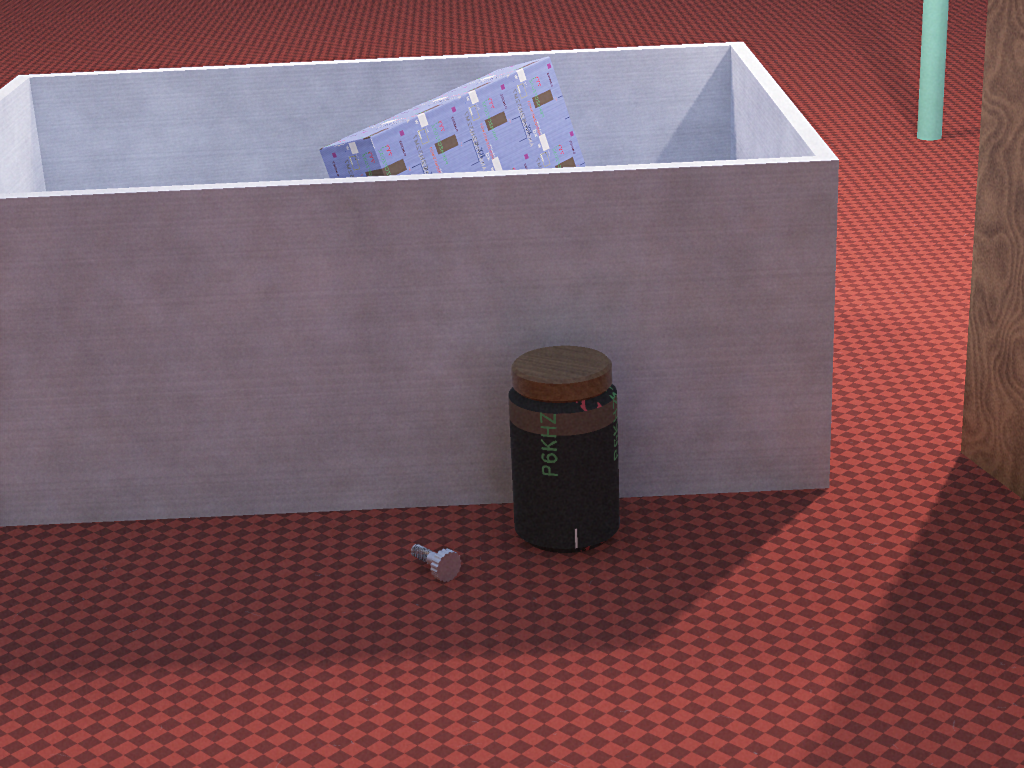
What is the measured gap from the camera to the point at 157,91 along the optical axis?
4.570ft

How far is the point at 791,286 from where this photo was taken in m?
1.056

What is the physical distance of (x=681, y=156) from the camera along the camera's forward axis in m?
1.421

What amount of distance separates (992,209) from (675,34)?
1.660 metres

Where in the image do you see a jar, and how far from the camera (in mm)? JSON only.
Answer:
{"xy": [564, 448], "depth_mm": 1005}

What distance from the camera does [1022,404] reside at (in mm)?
1065

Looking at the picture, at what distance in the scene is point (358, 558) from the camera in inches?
41.05

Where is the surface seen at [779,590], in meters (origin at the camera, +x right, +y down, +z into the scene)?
(0.156, 0.120, 0.983)

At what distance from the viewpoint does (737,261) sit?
3.442 feet

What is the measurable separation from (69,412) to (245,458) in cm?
11.5

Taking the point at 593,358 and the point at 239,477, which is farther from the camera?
the point at 239,477

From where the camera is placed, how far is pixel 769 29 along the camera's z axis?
8.770 ft

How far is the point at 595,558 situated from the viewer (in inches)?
40.53

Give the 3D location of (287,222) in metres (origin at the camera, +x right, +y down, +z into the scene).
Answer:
(-0.137, -0.099, 1.035)

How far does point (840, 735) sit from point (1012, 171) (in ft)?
1.283

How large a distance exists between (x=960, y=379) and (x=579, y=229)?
0.388 m

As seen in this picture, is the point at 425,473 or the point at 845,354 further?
the point at 845,354

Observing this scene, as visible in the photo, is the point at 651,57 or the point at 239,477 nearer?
the point at 239,477
